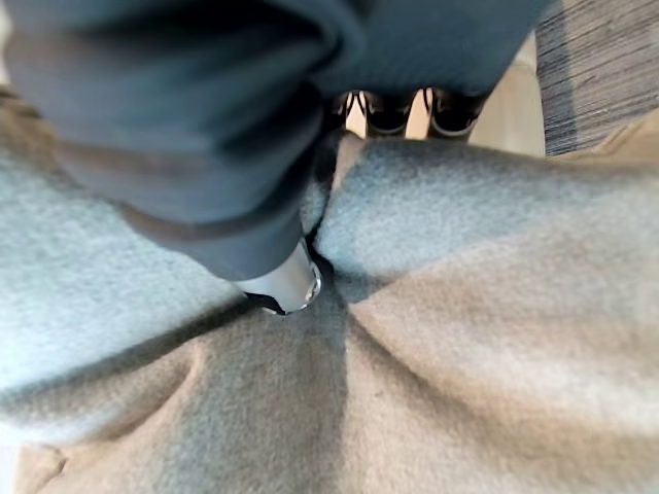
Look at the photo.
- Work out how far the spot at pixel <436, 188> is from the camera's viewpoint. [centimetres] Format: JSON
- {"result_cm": 8.4}
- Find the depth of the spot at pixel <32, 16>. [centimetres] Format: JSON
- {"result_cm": 4.4}
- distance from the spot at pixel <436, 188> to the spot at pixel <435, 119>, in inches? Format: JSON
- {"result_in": 1.8}
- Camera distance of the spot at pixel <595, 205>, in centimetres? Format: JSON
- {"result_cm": 8.9}
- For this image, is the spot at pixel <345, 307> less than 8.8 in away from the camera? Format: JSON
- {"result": true}
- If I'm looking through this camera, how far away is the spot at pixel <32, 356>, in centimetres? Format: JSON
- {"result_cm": 8.4}
